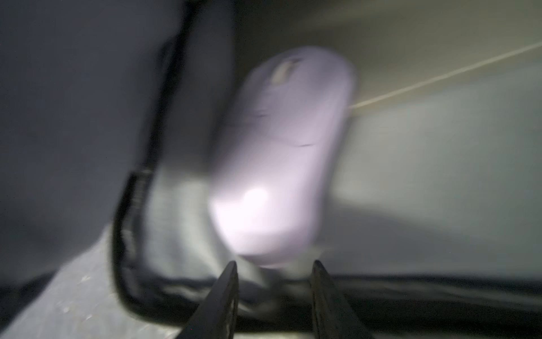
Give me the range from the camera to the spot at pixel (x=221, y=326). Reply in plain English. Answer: Estimated at 68 mm.
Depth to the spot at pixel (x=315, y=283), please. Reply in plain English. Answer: 86 mm.
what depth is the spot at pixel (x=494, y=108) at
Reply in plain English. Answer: I'd estimate 80 mm.
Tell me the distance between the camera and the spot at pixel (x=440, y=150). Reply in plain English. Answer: 87 mm or so.
